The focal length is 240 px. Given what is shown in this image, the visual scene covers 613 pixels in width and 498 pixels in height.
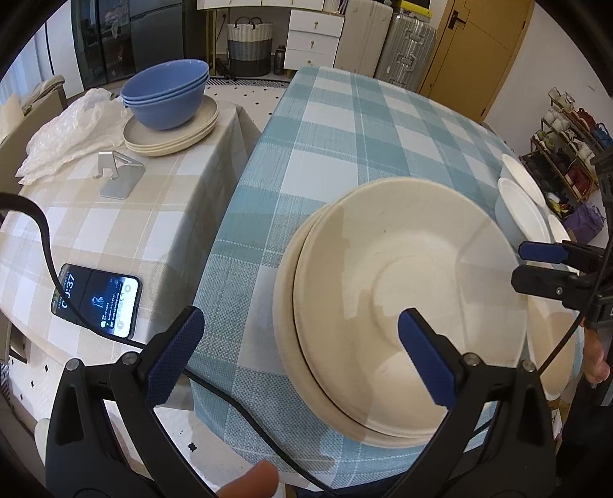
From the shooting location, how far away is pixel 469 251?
0.685 ft

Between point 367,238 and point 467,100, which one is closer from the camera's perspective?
point 367,238

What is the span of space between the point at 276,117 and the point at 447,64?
8.945 ft

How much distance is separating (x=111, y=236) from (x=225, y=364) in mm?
299

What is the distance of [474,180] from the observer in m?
0.348

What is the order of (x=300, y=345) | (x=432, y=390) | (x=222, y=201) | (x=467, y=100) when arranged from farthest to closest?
(x=467, y=100) → (x=222, y=201) → (x=300, y=345) → (x=432, y=390)

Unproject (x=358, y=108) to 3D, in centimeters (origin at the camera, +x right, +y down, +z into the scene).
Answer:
(11.2, -25.8, 40.0)

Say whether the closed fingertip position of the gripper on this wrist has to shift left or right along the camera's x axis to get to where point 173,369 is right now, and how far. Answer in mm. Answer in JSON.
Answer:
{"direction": "left", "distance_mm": 48}

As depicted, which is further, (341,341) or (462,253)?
(462,253)

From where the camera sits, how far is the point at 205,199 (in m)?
0.408

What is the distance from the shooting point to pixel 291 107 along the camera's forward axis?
1.175ft

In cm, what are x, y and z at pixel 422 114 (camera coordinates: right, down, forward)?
(29.8, -30.9, 46.3)

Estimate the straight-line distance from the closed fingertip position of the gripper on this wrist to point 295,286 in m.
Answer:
0.021

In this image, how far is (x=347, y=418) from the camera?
10.7 centimetres

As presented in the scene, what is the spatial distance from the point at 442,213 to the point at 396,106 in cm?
37.8

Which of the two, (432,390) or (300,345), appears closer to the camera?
(432,390)

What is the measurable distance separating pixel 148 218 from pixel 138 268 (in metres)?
0.086

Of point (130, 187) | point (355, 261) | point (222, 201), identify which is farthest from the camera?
point (222, 201)

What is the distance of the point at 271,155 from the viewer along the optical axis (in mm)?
278

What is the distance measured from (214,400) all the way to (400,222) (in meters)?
0.222

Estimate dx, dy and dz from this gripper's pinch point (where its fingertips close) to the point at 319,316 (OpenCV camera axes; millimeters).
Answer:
(13, 18, 25)

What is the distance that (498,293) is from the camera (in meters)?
0.179

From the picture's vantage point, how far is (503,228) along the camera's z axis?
10.47 inches

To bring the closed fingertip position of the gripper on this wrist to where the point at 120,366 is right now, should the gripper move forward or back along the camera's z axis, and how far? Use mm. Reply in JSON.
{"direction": "back", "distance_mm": 78}

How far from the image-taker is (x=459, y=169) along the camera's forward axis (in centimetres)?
35.4

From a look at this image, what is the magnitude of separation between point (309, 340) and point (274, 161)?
21.3cm

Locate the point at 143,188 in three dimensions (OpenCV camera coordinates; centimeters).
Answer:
(-27.7, -9.1, 34.1)
